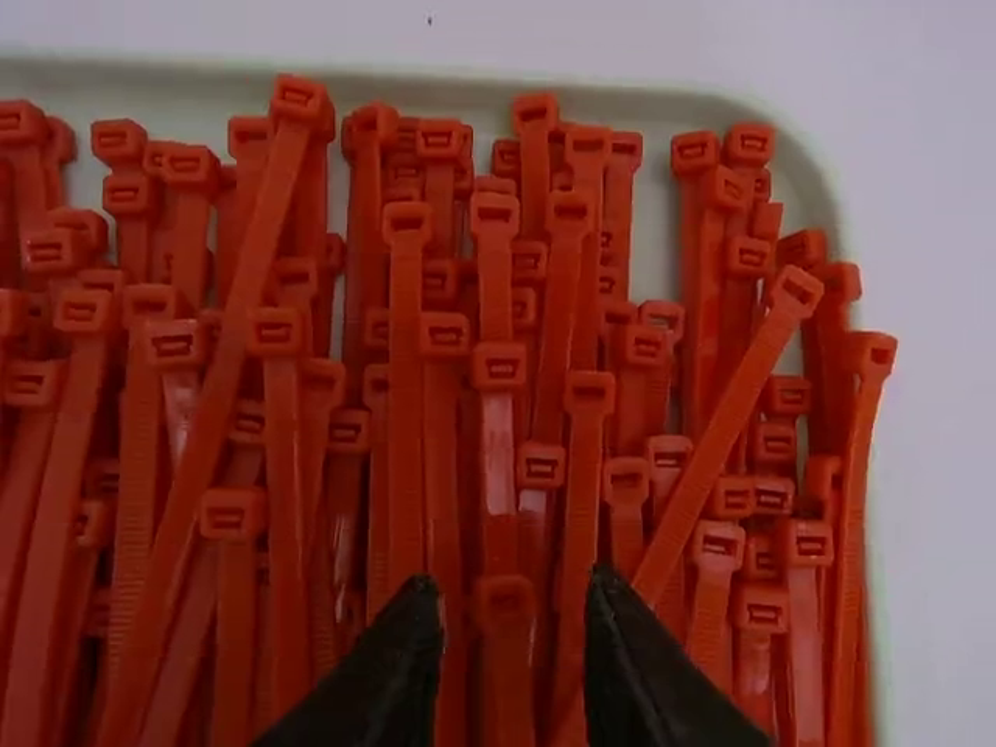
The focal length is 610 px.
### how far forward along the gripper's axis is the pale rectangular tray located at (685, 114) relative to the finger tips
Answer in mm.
75

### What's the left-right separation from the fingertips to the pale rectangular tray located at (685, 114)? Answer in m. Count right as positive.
+0.038

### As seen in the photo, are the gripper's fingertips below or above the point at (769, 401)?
below

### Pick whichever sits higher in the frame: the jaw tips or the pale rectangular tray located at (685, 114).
the pale rectangular tray located at (685, 114)

